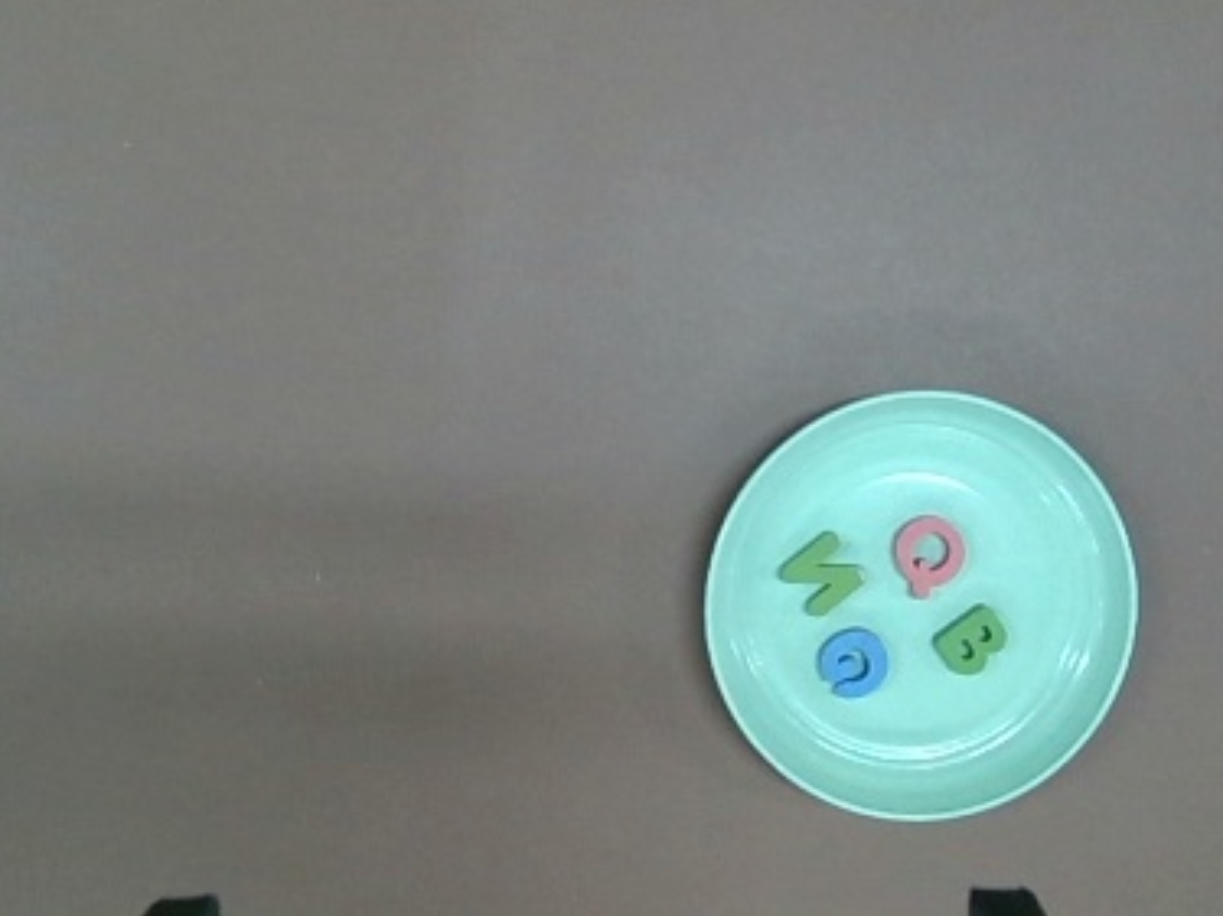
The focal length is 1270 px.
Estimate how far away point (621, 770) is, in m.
0.598
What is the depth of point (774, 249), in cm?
58.3
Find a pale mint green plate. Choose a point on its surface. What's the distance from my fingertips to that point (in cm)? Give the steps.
Where the fingertips would meet: pixel (596, 914), depth ≈ 16.4 cm
Pale mint green plate: pixel (921, 572), depth ≈ 58.9 cm
Ahead = object depth - fingertip depth = 58.9 - 16.4 = 42.5 cm
Right of the fingertips ≈ 12.3 cm
Down from the fingertips ≈ -0.5 cm
Distance = √(ahead² + right² + down²) = √(42.5² + 12.3² + (-0.5)²) = 44.2 cm
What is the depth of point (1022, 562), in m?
0.592
